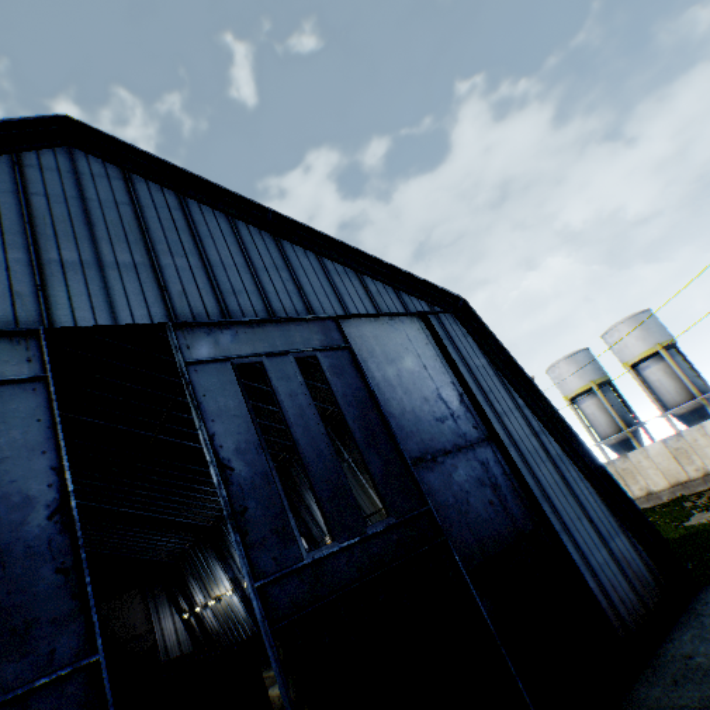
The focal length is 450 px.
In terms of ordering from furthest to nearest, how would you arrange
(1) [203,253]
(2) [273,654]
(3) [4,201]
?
(1) [203,253]
(3) [4,201]
(2) [273,654]

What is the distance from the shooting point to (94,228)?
389 inches

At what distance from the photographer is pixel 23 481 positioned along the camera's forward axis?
6.43 metres

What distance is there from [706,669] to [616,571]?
314 centimetres

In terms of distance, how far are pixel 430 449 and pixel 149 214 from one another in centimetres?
933

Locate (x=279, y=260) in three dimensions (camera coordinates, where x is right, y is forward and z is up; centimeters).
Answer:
(-218, 1272, 268)

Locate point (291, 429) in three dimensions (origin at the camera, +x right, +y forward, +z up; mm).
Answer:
(-1370, 9570, -1604)

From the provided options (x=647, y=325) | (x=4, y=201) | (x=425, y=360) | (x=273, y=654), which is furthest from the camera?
(x=647, y=325)

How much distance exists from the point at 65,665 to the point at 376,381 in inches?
333

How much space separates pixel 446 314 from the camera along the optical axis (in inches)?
625

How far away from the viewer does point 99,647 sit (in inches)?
230

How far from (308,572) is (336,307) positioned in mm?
7209

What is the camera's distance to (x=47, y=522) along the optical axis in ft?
20.8

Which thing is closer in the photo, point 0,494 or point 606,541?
point 0,494

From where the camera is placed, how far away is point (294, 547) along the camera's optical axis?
8.18m

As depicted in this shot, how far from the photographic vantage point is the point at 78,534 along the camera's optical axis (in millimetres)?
6391

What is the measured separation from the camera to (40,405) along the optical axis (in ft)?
23.4

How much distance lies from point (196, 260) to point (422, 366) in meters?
7.00

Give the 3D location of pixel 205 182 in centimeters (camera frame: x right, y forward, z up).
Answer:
(-421, 1241, 487)

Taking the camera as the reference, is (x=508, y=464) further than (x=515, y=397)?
No

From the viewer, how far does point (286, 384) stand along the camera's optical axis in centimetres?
1017

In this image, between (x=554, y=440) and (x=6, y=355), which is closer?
(x=6, y=355)

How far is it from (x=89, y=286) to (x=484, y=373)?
459 inches
